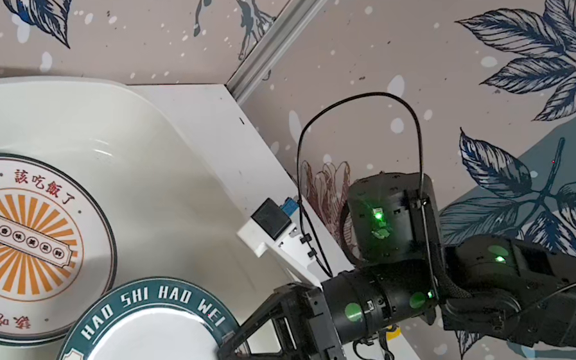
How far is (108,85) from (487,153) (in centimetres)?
58.3

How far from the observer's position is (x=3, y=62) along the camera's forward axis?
0.476 meters

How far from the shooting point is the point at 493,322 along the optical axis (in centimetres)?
36.5

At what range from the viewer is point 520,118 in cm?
72.4

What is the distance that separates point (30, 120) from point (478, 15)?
649 mm

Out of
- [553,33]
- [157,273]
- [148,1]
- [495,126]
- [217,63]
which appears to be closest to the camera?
[157,273]

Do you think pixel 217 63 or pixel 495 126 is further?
pixel 217 63

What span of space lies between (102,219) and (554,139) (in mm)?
640

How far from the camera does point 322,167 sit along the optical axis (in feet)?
2.916

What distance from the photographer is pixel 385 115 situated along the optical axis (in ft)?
2.677

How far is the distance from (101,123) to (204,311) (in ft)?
0.814

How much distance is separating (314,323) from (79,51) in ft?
1.484

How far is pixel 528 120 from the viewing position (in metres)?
0.718

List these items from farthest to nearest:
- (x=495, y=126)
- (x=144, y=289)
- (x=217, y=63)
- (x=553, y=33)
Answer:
(x=217, y=63) → (x=495, y=126) → (x=553, y=33) → (x=144, y=289)

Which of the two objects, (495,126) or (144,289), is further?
(495,126)

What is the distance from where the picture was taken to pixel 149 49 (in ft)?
2.176

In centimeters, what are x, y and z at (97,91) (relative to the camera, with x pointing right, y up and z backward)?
(-21.3, 9.3, -46.2)

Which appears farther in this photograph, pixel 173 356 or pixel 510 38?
pixel 510 38

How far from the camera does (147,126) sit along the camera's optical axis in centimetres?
51.2

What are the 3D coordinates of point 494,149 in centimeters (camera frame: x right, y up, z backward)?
(31.1, 4.1, -74.6)

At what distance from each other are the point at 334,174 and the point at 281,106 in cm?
17.0

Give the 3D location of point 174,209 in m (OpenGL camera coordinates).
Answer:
(-0.145, -0.035, -0.526)

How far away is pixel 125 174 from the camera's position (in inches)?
20.50
